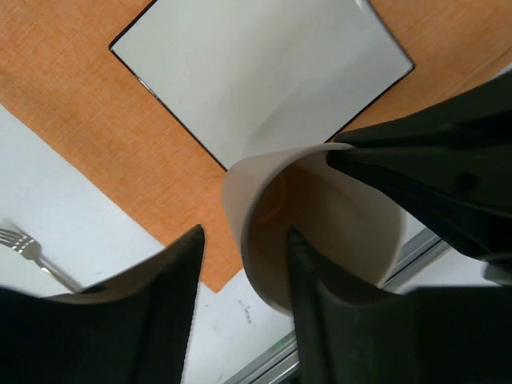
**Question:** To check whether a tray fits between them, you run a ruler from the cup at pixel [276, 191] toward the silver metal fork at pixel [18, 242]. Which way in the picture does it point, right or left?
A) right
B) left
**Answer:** B)

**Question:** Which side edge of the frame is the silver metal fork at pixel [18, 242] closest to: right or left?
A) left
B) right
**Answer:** A)

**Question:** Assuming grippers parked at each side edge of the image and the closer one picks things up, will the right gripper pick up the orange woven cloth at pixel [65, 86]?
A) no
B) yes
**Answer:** A)

